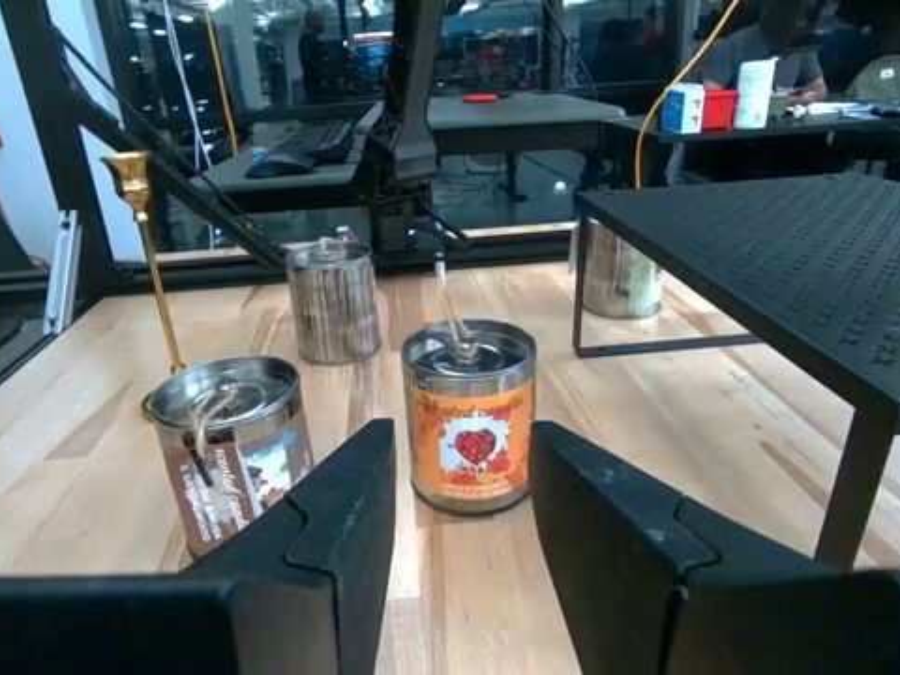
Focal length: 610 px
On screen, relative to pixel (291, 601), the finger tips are higher.
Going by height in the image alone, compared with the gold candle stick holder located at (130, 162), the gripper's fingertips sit lower.
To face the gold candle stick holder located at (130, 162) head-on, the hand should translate 20.1 cm left and 2.6 cm up.
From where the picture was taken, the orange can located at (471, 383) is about 31.3 cm away.
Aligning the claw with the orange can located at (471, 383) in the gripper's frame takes 1.9 cm right and 7.4 cm down.
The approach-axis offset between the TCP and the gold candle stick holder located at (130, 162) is 32.7 cm.
